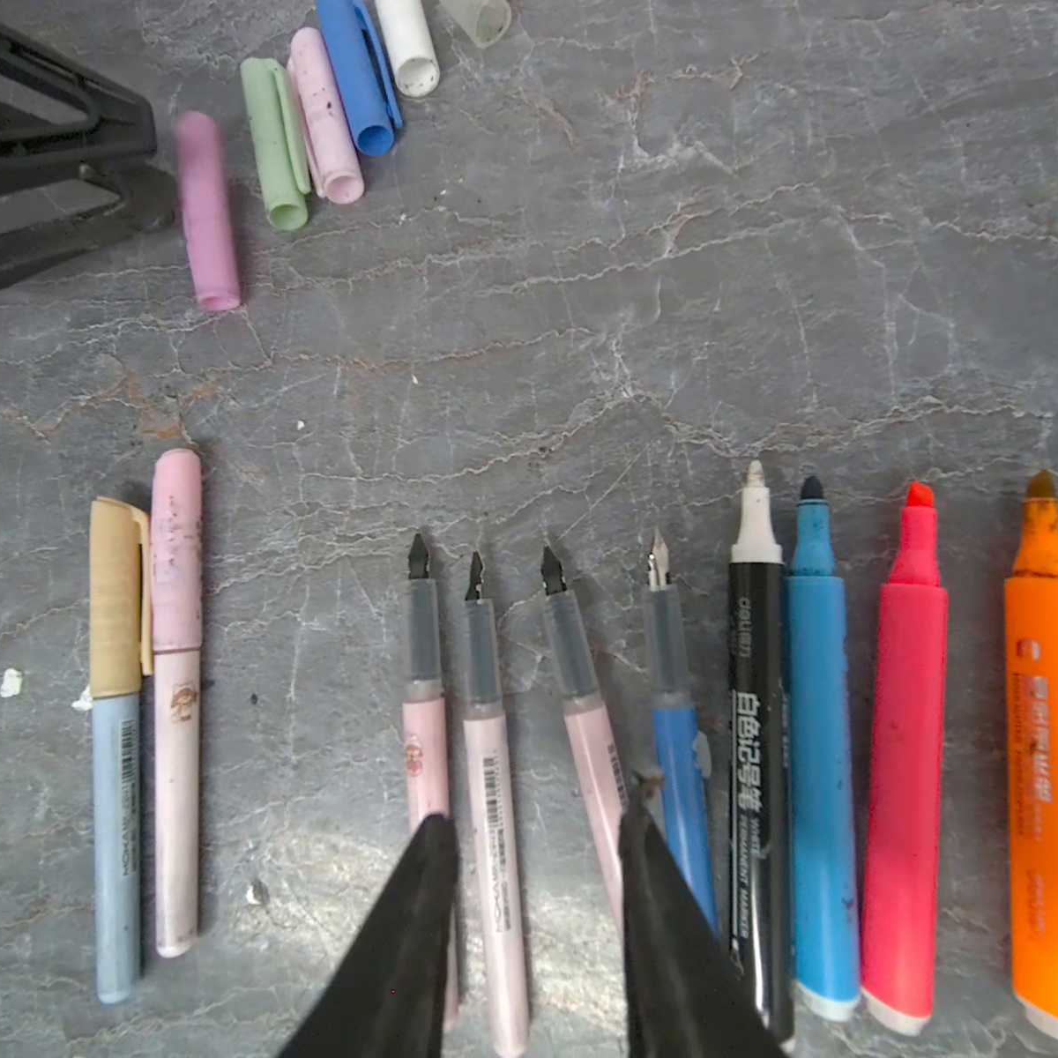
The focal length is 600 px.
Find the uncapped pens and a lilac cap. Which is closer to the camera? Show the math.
Uncapped pens: at (816, 733), depth ≈ 14.8 cm
Lilac cap: at (208, 210), depth ≈ 20.0 cm
Comparison: 14.8 < 20.0
Closer to the camera: uncapped pens
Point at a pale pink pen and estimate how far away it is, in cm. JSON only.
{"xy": [493, 805], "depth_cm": 16.0}
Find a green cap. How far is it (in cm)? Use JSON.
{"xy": [274, 146], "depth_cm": 19.7}
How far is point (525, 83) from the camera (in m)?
0.20
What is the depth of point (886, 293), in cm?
17.4
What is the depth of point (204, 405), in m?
0.20
